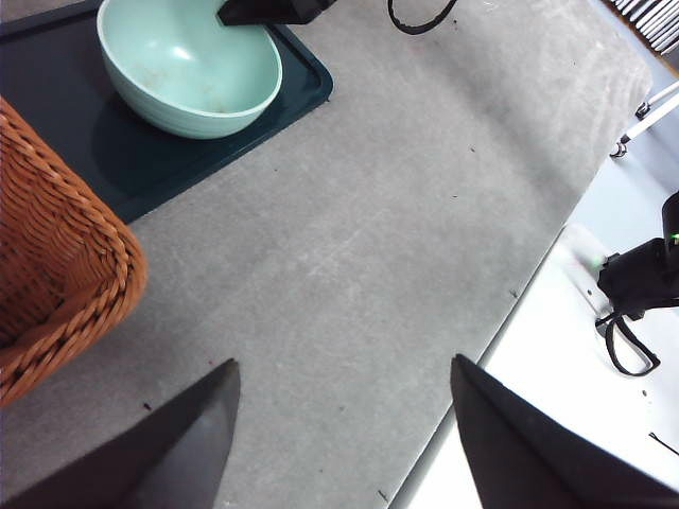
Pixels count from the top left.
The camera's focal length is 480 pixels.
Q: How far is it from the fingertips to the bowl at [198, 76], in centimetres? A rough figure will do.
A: 33 centimeters
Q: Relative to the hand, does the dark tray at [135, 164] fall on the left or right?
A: left
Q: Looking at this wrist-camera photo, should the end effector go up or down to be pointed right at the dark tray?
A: up
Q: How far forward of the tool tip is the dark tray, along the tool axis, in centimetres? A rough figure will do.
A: 23 centimeters
